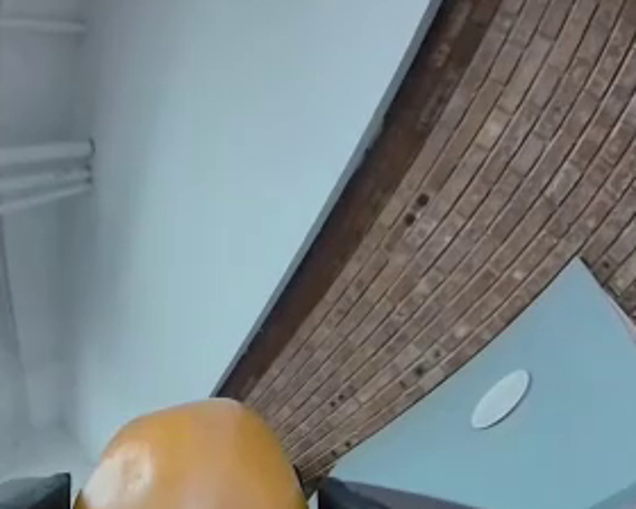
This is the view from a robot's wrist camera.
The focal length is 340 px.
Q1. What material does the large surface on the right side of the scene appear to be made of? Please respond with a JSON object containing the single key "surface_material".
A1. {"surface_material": "wood"}

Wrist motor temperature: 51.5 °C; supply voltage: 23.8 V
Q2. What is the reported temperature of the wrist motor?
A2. 51.5 °C

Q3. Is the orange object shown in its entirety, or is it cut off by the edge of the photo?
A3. Cut off by the edge

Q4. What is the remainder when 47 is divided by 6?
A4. 5

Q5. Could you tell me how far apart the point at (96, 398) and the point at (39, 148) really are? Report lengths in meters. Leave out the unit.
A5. 2.32

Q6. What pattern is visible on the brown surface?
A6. It has rows of narrow strips in varying shades, separated by thin dark lines.

